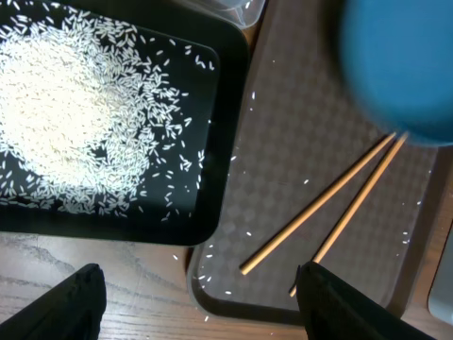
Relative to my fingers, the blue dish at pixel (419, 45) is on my right.
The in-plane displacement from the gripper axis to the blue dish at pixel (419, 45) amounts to 0.238 metres right and 0.049 metres up.
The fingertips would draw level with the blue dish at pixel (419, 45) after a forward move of 0.282 metres.
